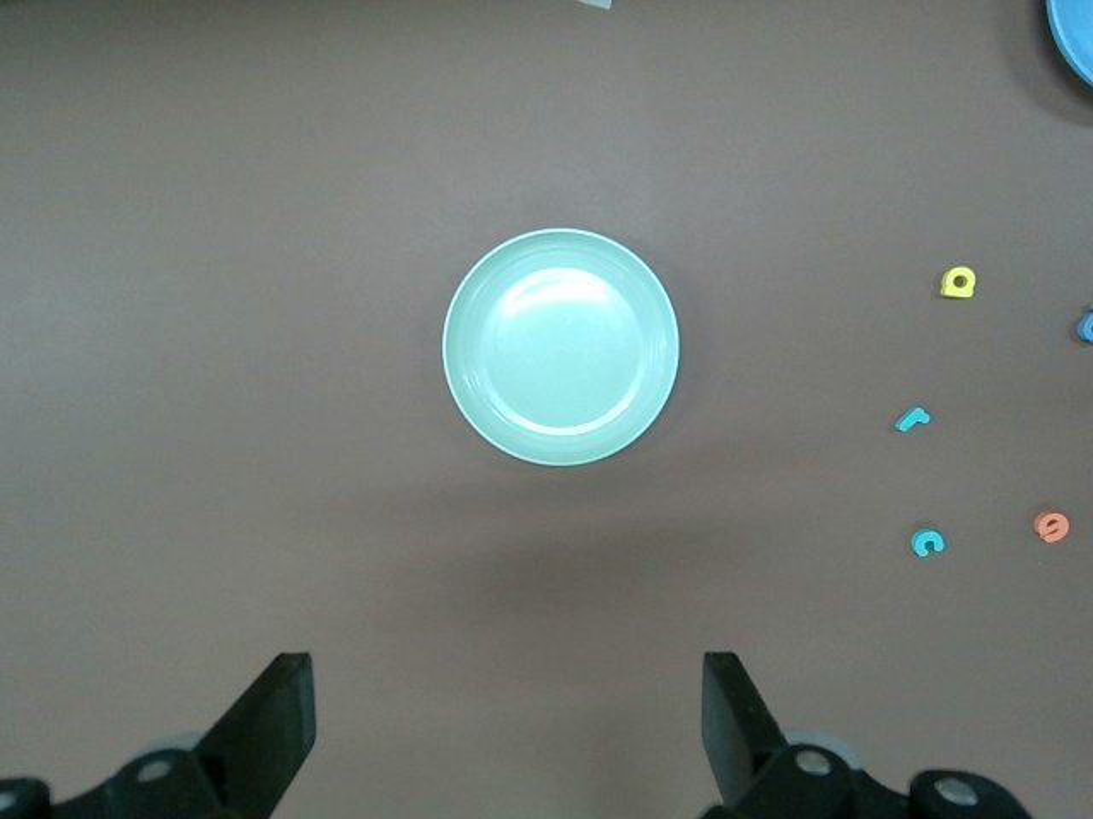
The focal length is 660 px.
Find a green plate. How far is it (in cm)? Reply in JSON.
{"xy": [562, 347], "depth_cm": 56.8}
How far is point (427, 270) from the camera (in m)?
0.571
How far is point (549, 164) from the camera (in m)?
0.555
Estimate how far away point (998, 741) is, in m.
0.614
